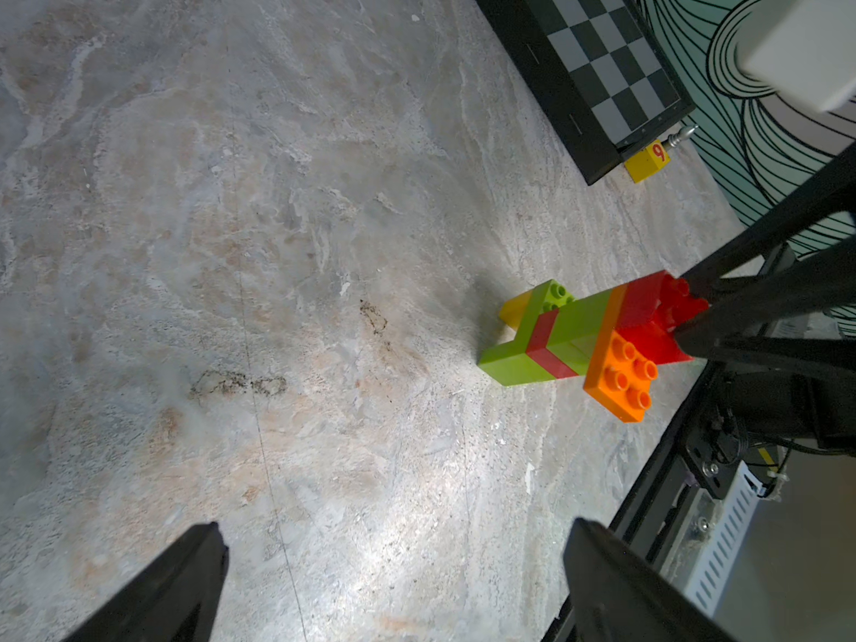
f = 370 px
Tell me which of the orange brick seen at <620, 374> and the small yellow numbered cube is more distant from the lens.
small yellow numbered cube

How far should the jaws open to grab the orange brick seen at <620, 374>? Measure in centimeters. A rough figure will do. Digits only.
4

